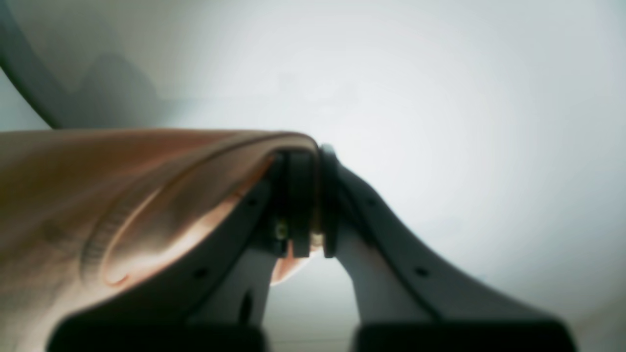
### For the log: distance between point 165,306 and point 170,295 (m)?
0.003 meters

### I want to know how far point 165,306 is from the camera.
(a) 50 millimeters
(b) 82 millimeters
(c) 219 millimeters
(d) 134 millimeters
(a)

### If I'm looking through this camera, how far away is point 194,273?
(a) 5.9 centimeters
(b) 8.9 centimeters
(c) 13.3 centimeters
(a)

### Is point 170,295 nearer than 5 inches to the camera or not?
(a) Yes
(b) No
(a)

